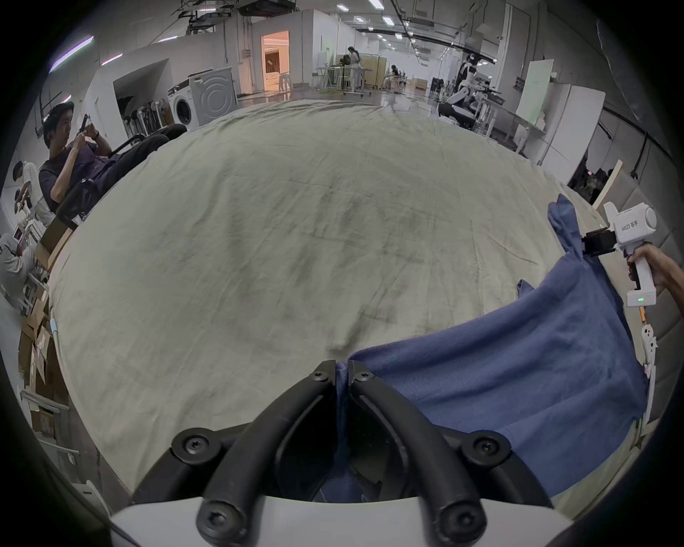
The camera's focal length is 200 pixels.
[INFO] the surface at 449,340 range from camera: 12 centimetres
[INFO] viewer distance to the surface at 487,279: 17 centimetres
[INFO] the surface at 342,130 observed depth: 38 centimetres
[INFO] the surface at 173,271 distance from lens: 16 centimetres
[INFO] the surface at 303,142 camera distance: 33 centimetres
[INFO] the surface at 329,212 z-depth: 21 centimetres
